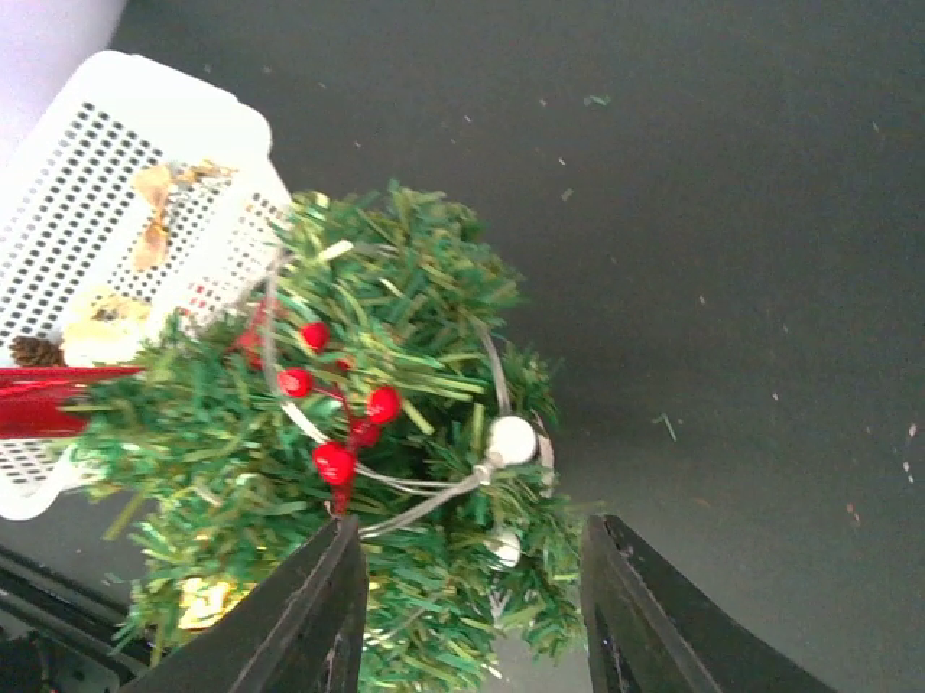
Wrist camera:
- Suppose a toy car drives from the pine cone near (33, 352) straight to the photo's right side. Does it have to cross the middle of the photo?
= yes
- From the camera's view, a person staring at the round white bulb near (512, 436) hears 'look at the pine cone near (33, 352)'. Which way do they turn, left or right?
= left
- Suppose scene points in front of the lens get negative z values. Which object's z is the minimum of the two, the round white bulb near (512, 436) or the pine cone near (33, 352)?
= the pine cone
